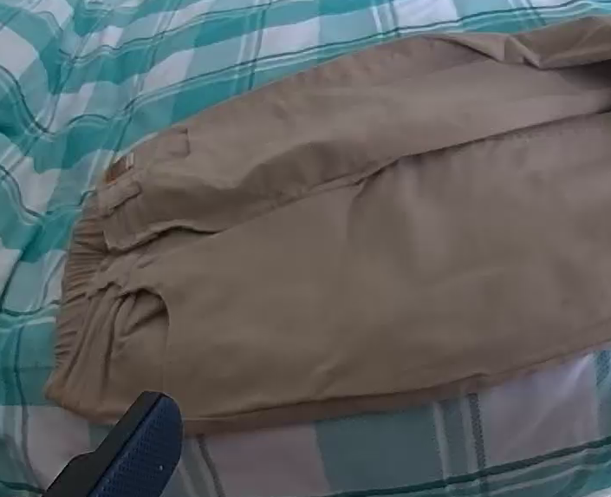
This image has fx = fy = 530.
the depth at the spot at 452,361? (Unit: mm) 301mm
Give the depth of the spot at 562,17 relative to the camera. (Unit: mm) 514mm
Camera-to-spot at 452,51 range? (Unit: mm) 515mm
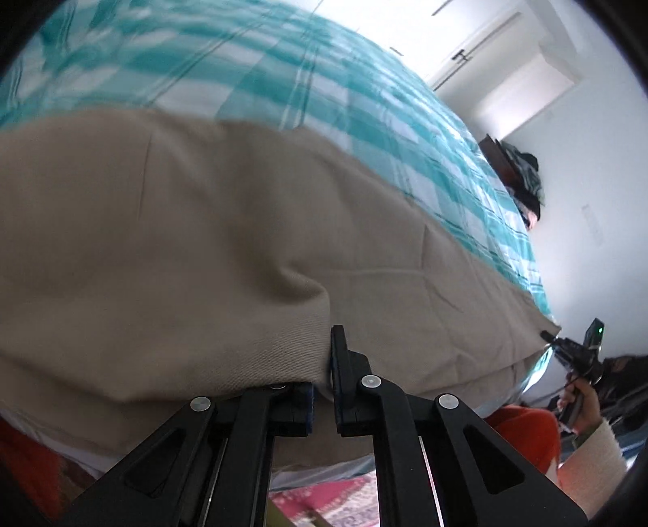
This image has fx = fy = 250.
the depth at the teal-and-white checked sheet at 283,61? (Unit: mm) 326mm
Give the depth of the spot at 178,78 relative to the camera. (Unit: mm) 202mm
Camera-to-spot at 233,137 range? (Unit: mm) 190mm
